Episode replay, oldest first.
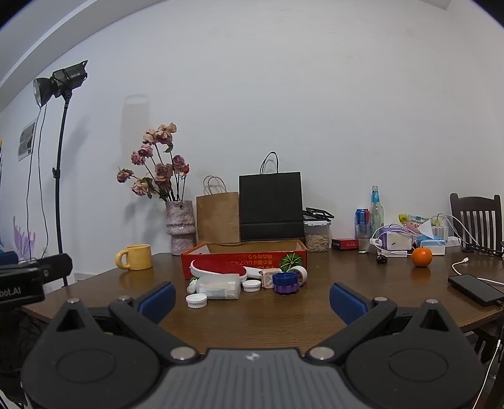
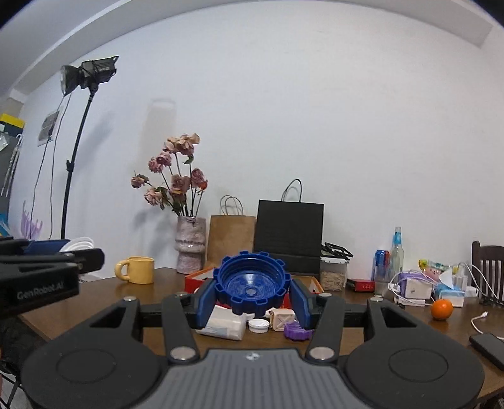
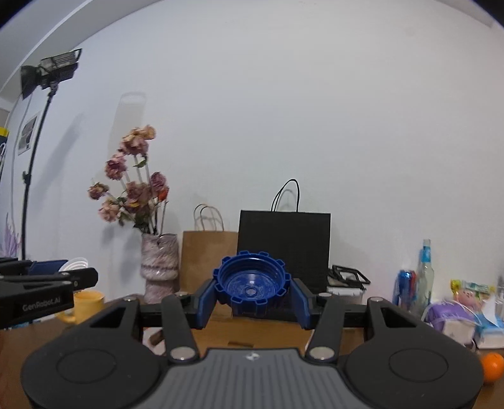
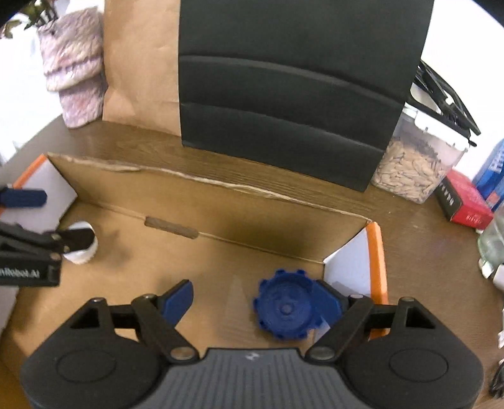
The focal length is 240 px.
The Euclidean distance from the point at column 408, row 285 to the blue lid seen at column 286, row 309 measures 13.7 centimeters.
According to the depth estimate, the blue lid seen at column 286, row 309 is 16.0 centimeters from the camera.
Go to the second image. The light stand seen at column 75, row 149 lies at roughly 89.3 centimeters from the camera.
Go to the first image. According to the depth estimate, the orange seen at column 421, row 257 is 51.5 centimeters from the camera.
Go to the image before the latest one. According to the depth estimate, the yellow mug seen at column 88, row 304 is 43.1 centimeters from the camera.
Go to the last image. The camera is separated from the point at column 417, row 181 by 25.2 centimeters.
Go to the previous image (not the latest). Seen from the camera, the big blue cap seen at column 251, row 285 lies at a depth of 14.6 centimeters.
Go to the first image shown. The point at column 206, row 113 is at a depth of 110.3 centimeters.
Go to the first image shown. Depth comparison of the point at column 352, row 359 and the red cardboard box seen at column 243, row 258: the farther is the red cardboard box seen at column 243, row 258.
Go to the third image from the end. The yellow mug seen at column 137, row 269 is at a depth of 65.8 centimeters.
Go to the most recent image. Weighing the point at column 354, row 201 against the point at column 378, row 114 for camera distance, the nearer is the point at column 378, row 114.
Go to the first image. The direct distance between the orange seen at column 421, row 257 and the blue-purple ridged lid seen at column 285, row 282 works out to 40.4 centimeters.
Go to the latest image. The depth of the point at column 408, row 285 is 19.0 centimeters.
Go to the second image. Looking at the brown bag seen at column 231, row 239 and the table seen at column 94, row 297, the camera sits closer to the table.
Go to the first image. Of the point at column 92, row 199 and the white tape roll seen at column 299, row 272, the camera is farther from the point at column 92, row 199.
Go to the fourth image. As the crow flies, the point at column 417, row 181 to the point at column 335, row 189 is 11.6 centimeters.
